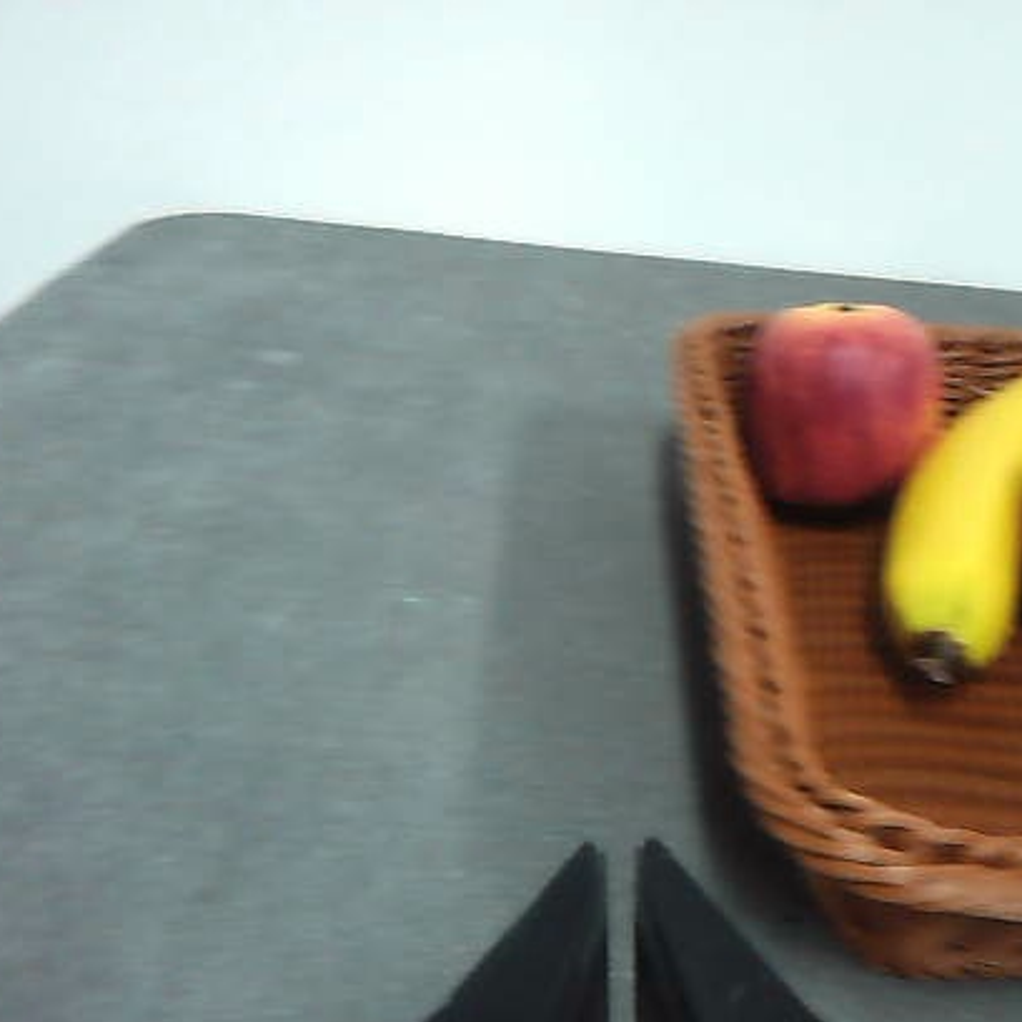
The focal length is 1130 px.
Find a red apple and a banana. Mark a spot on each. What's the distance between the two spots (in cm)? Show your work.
Red apple: at (840, 414), depth ~ 37.4 cm
Banana: at (950, 562), depth ~ 32.4 cm
Difference in the image plane ~ 5.5 cm
Depth difference = 37.4 - 32.4 = 5.0 cm
Total distance = sqrt(difference in the image plane**2 + depth difference**2) = sqrt(5.5**2 + 5.0**2) = 7.4 cm
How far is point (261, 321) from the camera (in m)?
0.552
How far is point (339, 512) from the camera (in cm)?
40.7
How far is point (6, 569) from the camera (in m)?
0.357
